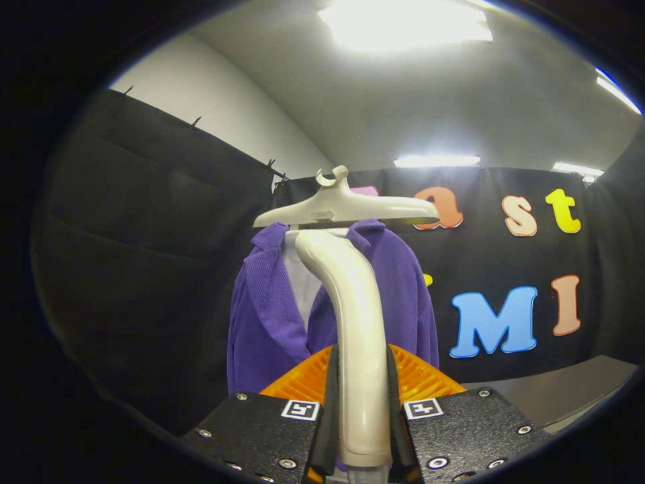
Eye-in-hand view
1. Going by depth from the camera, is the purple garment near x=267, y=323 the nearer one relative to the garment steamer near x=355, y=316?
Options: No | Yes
No
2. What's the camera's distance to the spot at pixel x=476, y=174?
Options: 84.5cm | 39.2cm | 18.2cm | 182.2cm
84.5cm
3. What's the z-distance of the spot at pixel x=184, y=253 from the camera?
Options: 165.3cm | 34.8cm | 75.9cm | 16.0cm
75.9cm
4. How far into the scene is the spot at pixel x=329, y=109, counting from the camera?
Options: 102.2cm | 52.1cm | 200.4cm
200.4cm
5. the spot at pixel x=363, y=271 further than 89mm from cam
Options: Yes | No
Yes
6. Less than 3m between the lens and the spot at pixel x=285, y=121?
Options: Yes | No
Yes
